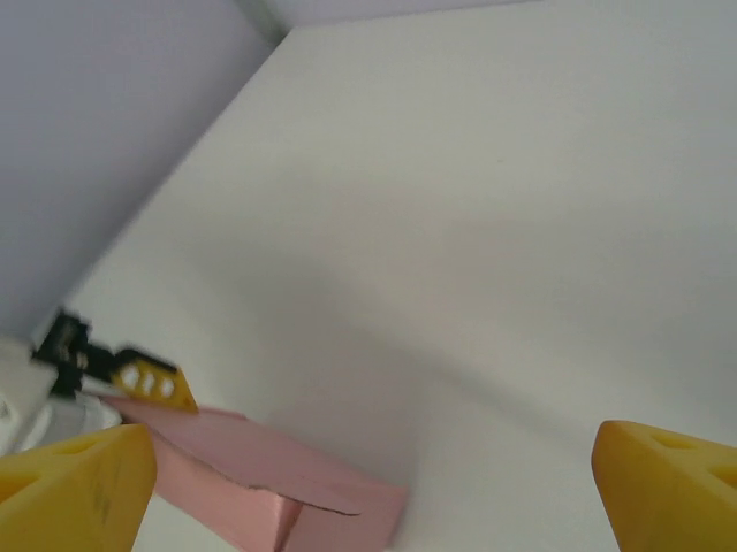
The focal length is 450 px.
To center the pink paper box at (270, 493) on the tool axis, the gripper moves 42 millimetres left and 86 millimetres down.
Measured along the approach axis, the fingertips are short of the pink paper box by 55 millimetres.
